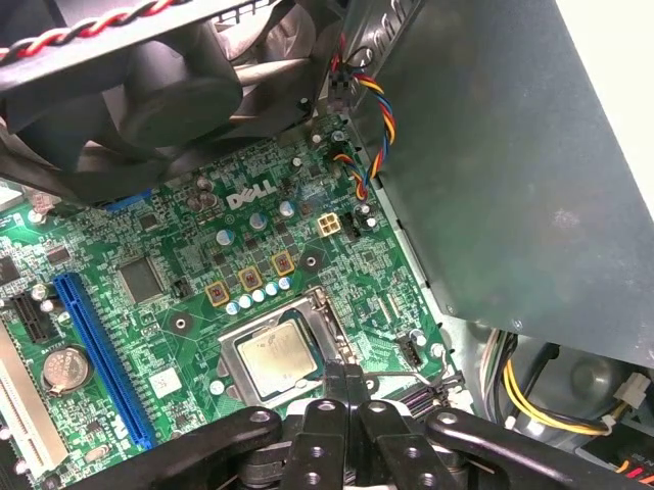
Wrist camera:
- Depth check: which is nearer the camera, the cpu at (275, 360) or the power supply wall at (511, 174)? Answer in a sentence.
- The closer one is the power supply wall.
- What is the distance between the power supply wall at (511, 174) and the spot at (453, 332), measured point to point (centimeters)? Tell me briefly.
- 13.6 centimeters
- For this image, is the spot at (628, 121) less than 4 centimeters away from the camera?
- No
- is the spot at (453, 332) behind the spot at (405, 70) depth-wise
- Yes
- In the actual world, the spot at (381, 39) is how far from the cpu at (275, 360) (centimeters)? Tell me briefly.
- 15.8 centimeters
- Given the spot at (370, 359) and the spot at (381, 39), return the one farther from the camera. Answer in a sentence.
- I think the spot at (370, 359).
